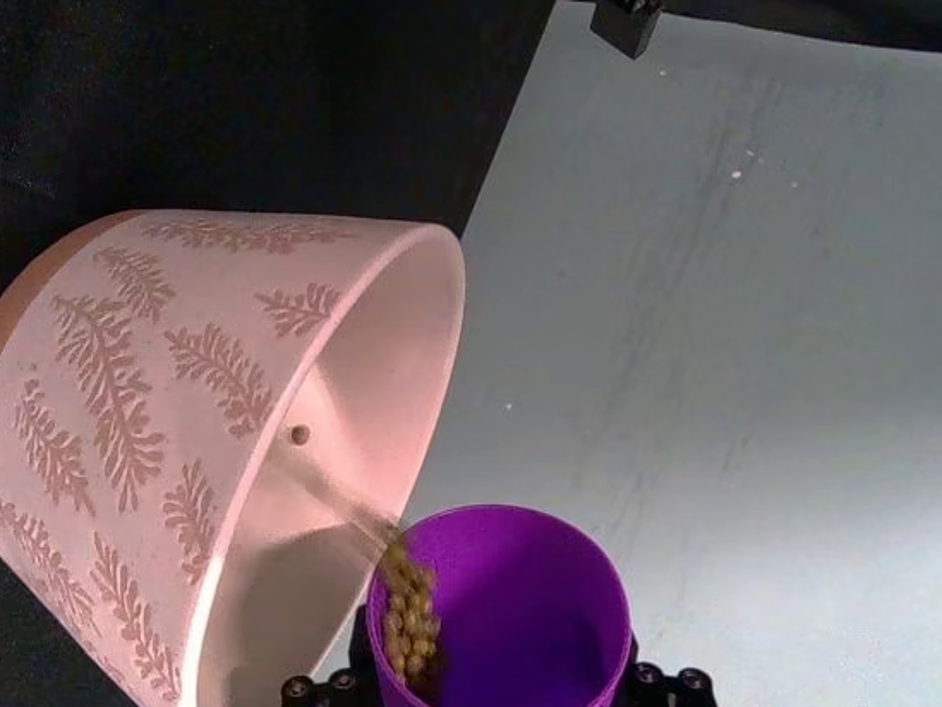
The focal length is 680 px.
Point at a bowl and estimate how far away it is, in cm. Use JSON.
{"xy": [119, 398], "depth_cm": 11.9}
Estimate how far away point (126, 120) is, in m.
0.157
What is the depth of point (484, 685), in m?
0.170
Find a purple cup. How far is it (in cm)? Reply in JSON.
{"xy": [520, 646], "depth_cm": 16.7}
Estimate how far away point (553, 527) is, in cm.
15.8
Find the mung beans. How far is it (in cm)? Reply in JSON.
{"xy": [405, 608], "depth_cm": 15.6}
